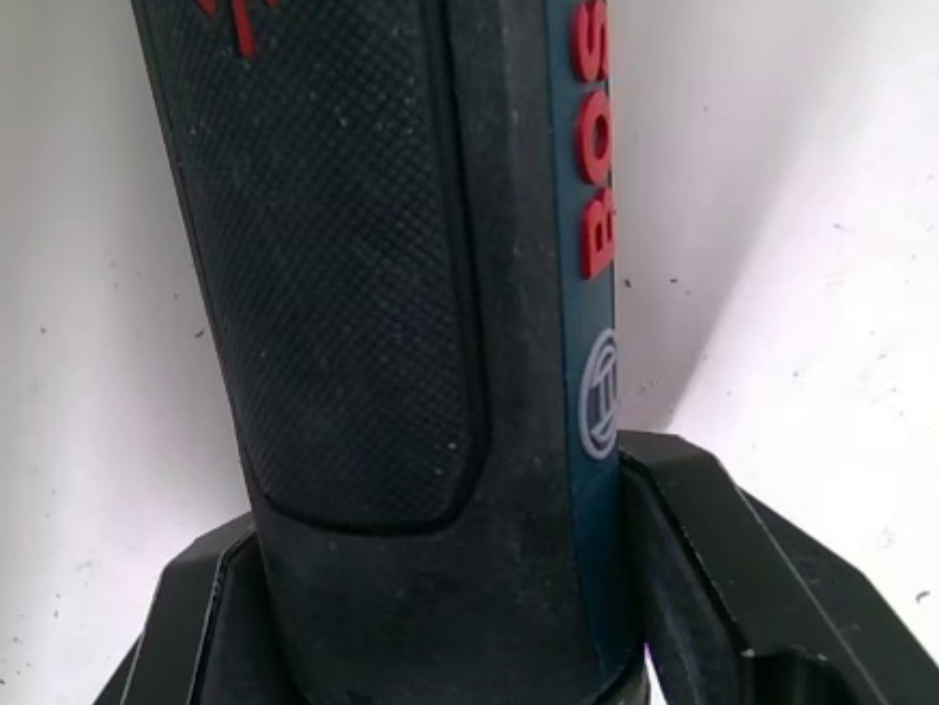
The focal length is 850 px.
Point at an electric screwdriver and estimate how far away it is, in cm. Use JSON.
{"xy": [383, 99], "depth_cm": 5.7}
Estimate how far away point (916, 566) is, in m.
0.12
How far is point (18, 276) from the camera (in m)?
0.10
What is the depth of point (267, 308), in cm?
6.5
